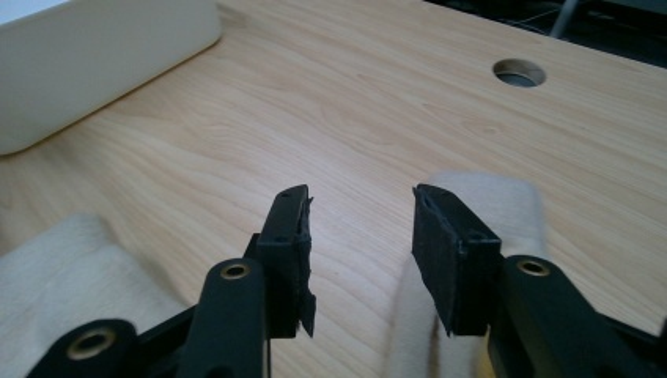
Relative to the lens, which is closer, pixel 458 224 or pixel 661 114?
pixel 458 224

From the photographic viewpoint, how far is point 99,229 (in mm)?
223

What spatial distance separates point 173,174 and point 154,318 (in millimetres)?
124

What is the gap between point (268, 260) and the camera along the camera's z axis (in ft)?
0.24

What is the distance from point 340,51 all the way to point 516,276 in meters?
0.35

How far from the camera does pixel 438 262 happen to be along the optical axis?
84 mm

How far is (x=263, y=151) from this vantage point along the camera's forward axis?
0.915 ft

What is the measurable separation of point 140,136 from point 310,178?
0.16 meters

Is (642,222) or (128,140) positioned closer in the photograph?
(642,222)

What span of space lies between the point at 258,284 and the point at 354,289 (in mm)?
148

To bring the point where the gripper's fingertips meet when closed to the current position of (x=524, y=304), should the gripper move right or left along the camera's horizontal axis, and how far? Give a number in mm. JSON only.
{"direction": "right", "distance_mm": 25}

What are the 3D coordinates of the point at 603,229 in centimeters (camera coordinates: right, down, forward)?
(18.0, 2.6, 22.5)

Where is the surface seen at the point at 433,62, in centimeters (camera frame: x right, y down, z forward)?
(10.5, -13.2, 35.2)

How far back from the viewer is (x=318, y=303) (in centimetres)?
20.0

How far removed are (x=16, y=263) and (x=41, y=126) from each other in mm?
142

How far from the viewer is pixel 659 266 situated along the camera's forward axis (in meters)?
0.21

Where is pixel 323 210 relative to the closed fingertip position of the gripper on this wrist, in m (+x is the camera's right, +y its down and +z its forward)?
(-0.015, 0.006, 0.129)

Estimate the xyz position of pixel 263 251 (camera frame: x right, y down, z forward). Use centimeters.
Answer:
(-1.5, 1.3, 7.4)

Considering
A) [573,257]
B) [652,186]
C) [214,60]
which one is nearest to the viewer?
[573,257]

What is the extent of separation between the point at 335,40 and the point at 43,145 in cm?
30.1

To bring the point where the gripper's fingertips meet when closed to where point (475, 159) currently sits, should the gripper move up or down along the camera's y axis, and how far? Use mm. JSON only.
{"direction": "up", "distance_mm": 32}

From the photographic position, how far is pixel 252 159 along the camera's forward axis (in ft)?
0.90

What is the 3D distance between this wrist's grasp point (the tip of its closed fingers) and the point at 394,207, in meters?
0.13

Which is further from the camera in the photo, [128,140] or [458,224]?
[128,140]

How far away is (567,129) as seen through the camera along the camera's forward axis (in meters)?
0.28

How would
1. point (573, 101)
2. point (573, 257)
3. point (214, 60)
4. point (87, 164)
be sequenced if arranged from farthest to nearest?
point (214, 60), point (573, 101), point (87, 164), point (573, 257)

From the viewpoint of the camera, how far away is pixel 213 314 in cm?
5.9
